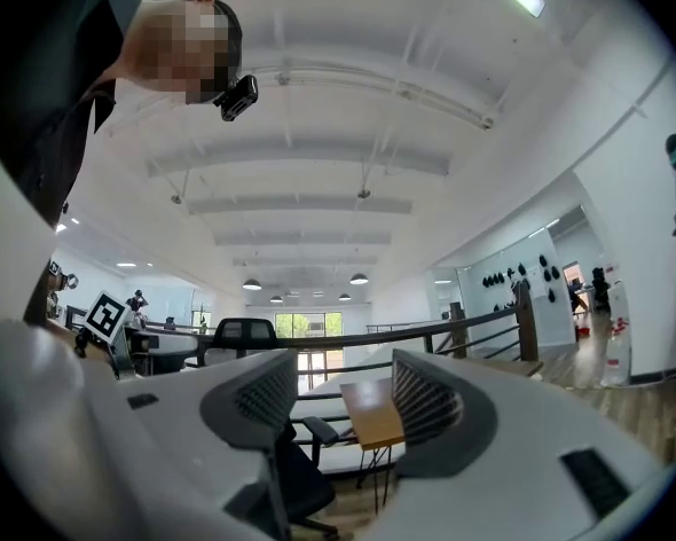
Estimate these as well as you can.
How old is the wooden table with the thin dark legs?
I can't tell the table's age from this photo.

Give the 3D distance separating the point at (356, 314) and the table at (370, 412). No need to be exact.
~25ft

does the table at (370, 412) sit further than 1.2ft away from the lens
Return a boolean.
True

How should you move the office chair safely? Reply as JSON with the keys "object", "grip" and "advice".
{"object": "office chair", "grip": "hold the backrest or an armrest firmly", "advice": "roll it slowly and keep it clear of the railing and the table"}

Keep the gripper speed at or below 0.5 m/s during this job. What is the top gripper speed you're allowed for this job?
The top gripper speed I'm allowed is 0.5 m/s.

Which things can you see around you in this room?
I can see a person with a blurred face, an office chair, a wooden table, a railing, hanging lamps, windows, a black-and-white square marker and dark items on a wall.

